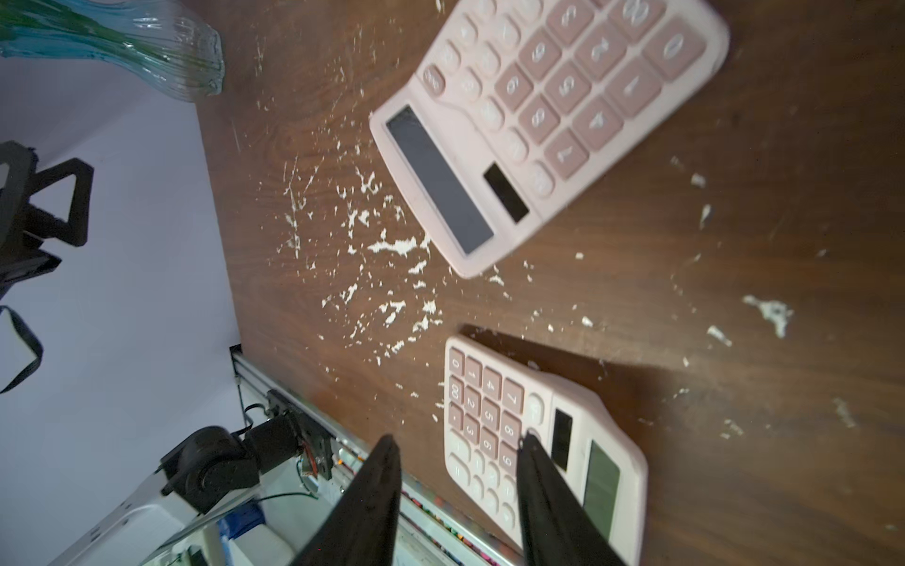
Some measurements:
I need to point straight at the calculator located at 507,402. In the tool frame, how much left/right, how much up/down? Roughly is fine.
You'd move 3 cm right and 6 cm down.
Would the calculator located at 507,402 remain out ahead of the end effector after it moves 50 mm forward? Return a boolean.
True
